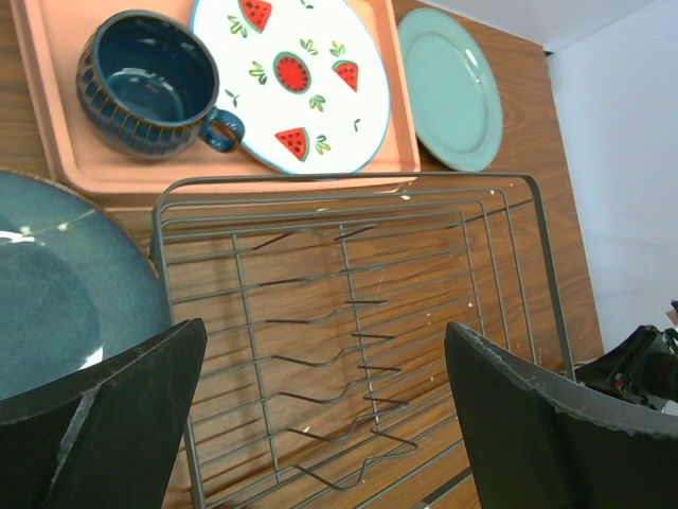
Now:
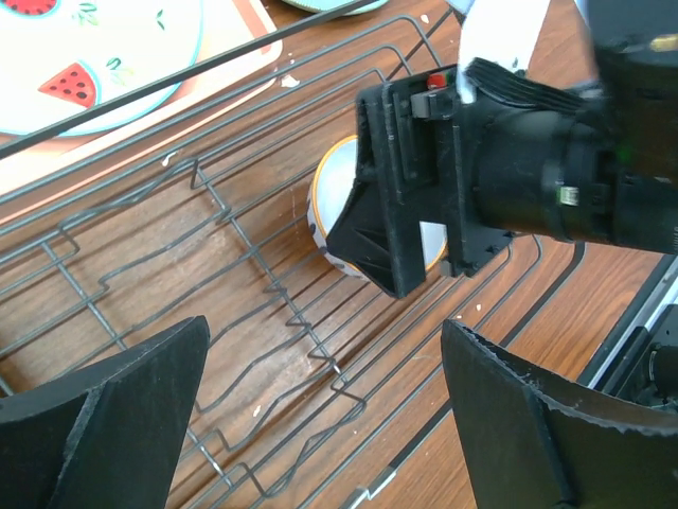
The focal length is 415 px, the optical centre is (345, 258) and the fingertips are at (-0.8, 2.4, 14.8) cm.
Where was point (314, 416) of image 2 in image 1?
[364, 443]
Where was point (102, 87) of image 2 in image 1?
[309, 150]
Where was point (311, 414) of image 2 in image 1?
[362, 441]
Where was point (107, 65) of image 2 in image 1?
[317, 137]
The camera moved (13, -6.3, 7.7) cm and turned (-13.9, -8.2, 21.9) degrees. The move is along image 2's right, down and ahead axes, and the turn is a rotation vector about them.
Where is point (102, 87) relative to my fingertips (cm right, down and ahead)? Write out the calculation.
In image 1: (309, 150)
Lens distortion: small
With the camera's turn undone = (309, 150) rotated by (13.9, 8.2, -21.9) degrees = (306, 49)
Disparity in x = 306 - 102 = 204 px
Pixels from centre = 306 - 345 = -39 px
Depth = (focal length · move right - pixels from centre · move ahead) / disparity = (415 · 13 - (-39) · 7.7) / 204 = (5395 - (-300.3)) / 204 = 5695.3 / 204 = 27.9 cm
Right of the camera ≈ -16.7 cm
Down from the camera ≈ -11.6 cm
Offset = (right, down, depth) - fingertips = (-16.7, -11.6, 27.9) - (-0.8, 2.4, 14.8) = (-15.9, -14.0, 13.1) cm
Between the fingers? no
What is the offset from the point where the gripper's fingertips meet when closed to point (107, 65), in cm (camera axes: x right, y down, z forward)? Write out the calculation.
In image 1: (317, 137)
Lens distortion: small
With the camera's turn undone = (317, 137) rotated by (13.9, 8.2, -21.9) degrees = (308, 31)
Disparity in x = 308 - 107 = 201 px
Pixels from centre = 308 - 345 = -37 px
Depth = (focal length · move right - pixels from centre · move ahead) / disparity = (415 · 13 - (-37) · 7.7) / 201 = (5395 - (-284.9)) / 201 = 5679.9 / 201 = 28.3 cm
Right of the camera ≈ -16.5 cm
Down from the camera ≈ -13.4 cm
Offset = (right, down, depth) - fingertips = (-16.5, -13.4, 28.3) - (-0.8, 2.4, 14.8) = (-15.7, -15.8, 13.5) cm
Between the fingers? no
